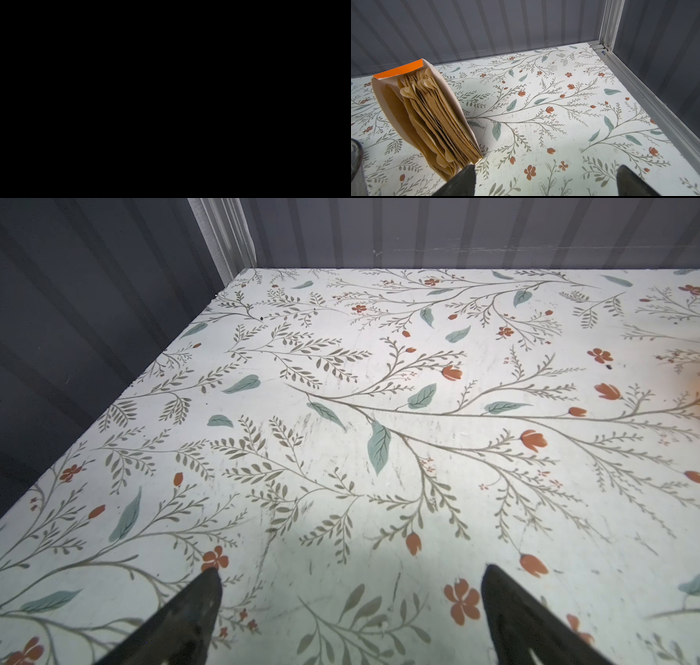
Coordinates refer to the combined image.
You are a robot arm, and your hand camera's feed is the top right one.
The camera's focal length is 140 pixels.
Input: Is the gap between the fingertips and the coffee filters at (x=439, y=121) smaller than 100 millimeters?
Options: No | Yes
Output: No
